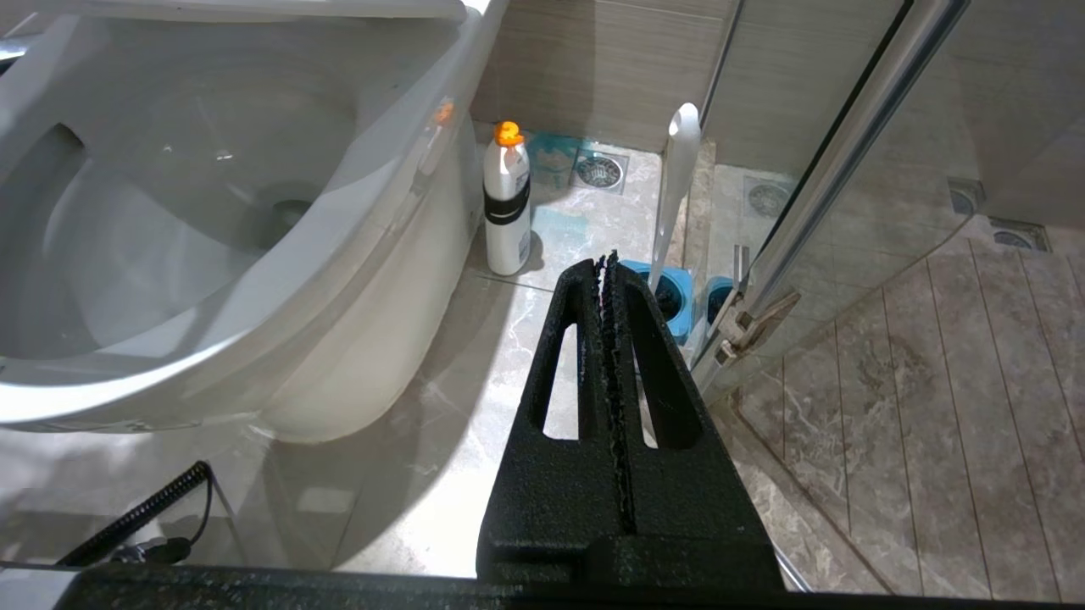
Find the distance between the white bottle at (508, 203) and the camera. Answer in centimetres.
68.8 cm or so.
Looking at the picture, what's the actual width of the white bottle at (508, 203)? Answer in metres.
Probably around 0.058 m.
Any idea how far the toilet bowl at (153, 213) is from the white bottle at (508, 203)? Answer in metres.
Roughly 0.378 m in a straight line.
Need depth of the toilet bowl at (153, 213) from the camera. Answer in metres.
It's 0.555 m away.
